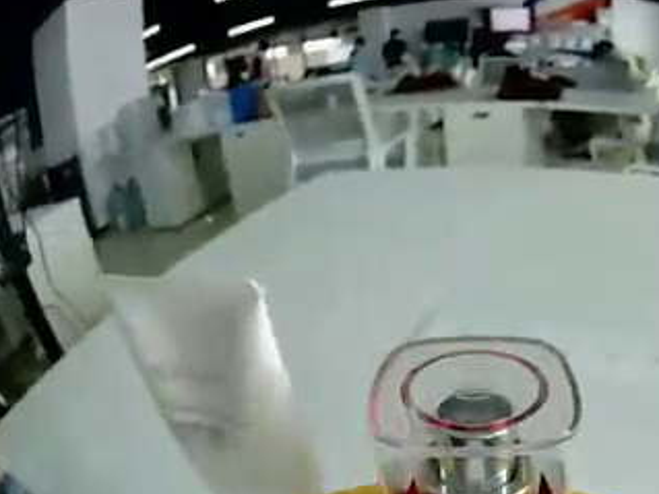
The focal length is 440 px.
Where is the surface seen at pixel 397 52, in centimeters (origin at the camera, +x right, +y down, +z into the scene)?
(60.2, -211.7, 443.2)

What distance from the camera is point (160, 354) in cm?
11.2

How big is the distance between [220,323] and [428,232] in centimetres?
50.6

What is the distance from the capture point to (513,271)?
439mm

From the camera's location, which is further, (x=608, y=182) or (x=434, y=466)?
(x=608, y=182)

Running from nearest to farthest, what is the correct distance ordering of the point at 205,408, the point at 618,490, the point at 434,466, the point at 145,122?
the point at 434,466 < the point at 205,408 < the point at 618,490 < the point at 145,122

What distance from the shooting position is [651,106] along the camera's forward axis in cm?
180.7

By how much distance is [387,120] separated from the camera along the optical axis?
2037 millimetres

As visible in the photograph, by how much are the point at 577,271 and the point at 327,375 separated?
0.283 metres

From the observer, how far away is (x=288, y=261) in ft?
1.907

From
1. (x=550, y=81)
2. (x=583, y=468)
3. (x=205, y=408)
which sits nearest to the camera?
(x=205, y=408)

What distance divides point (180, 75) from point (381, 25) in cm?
230.3

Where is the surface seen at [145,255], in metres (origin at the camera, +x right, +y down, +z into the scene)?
(-1.397, 0.026, 3.081)

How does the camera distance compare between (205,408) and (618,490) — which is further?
(618,490)

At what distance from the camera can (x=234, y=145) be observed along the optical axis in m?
2.739

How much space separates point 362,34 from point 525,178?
4349 millimetres

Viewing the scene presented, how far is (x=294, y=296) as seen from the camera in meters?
0.489

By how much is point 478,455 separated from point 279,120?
1.911 m

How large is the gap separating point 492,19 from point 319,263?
174.33 inches

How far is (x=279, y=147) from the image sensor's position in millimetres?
2560

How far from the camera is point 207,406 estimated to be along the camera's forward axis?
110 mm

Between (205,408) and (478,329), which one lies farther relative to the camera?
(478,329)

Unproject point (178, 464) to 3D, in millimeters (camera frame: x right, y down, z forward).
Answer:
(-127, 154, 293)
